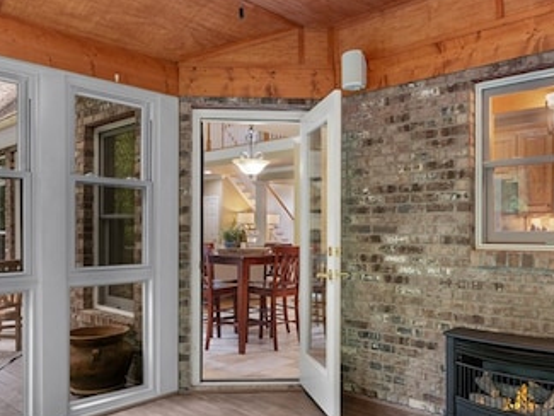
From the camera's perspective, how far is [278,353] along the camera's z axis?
5.60m

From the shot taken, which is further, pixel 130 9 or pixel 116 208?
pixel 116 208

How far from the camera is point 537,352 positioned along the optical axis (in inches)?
112

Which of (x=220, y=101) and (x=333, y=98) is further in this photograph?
(x=220, y=101)

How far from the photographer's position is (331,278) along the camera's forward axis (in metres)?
3.61

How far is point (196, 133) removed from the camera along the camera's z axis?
4319 millimetres

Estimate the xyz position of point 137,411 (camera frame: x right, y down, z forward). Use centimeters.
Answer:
(-99, 145, 386)

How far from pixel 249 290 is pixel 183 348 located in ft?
5.96

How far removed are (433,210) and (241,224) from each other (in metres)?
8.18

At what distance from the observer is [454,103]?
359 centimetres

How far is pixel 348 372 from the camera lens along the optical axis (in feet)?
13.7

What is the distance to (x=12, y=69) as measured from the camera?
3448 millimetres

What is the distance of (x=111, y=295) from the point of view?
4.73m

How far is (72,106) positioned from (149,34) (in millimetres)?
738

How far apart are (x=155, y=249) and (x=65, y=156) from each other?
0.96 m

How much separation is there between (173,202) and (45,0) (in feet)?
5.32

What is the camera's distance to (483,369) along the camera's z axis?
307cm

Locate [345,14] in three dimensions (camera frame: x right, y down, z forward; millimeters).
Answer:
(502, -1415, 3977)

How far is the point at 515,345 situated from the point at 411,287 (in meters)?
0.96

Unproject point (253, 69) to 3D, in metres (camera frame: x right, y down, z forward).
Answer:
(-0.18, -1.09, 4.26)

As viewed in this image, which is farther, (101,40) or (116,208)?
(116,208)
